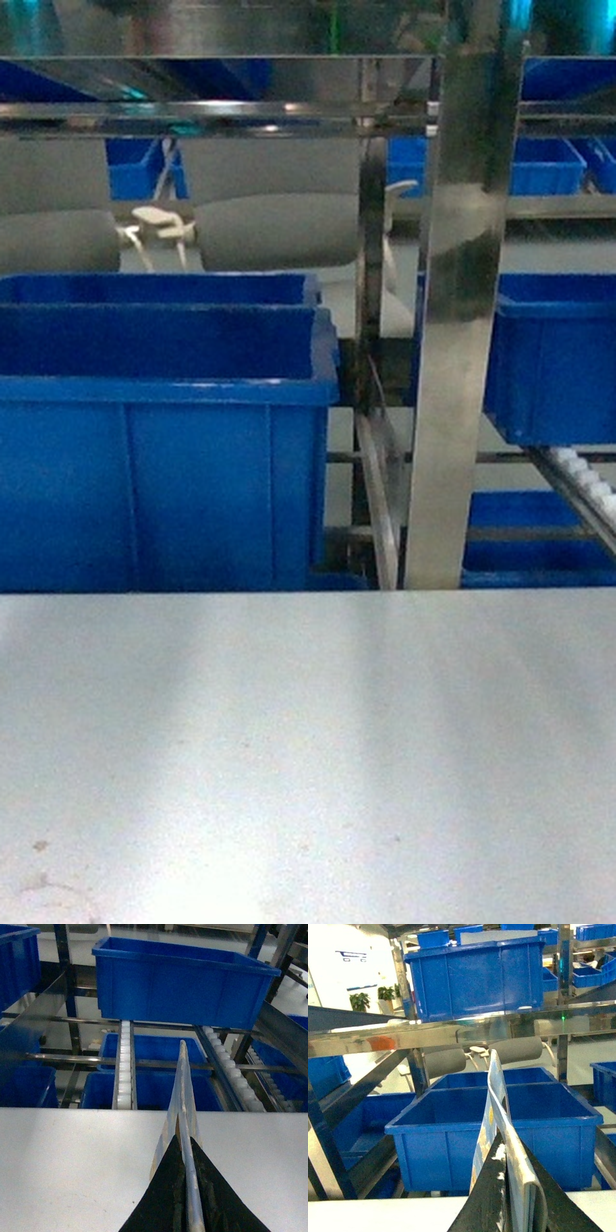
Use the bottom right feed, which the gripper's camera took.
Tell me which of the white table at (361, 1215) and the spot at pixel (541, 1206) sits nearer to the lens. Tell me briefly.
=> The spot at pixel (541, 1206) is closer to the camera.
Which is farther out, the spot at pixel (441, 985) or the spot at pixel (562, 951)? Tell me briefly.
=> The spot at pixel (562, 951) sits farther back.
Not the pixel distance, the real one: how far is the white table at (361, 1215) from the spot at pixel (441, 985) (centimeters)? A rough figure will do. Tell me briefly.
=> I'd say 54 cm.
